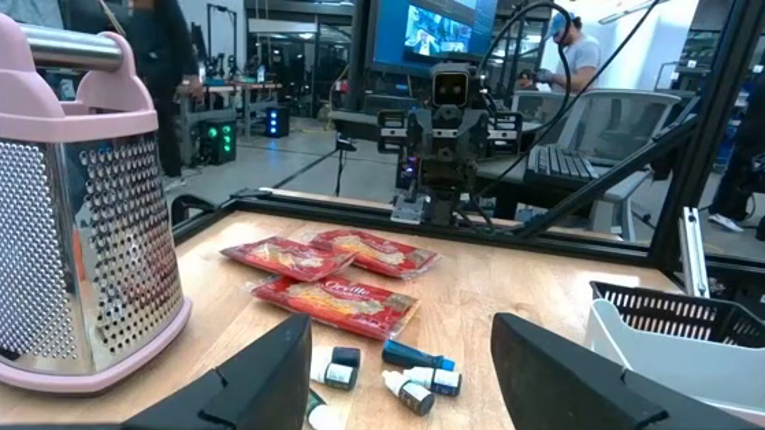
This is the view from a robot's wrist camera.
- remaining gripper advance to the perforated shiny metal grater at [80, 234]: 7.3 inches
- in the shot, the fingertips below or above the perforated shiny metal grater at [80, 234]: Below
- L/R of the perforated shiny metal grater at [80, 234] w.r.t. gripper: Left
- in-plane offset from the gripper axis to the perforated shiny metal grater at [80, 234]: 7.8 inches to the left, 1.4 inches down
